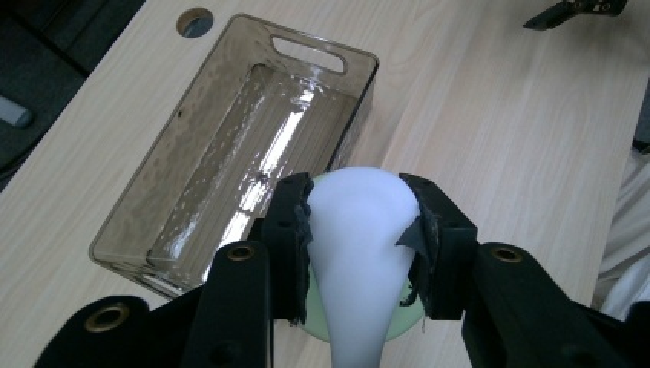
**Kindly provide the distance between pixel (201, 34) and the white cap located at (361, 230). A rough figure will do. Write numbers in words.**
Forty-two centimetres

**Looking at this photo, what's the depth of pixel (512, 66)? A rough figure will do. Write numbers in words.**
Thirty-seven centimetres

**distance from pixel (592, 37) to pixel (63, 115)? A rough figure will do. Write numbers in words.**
Sixty-three centimetres

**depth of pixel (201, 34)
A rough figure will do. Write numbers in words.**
Forty-two centimetres

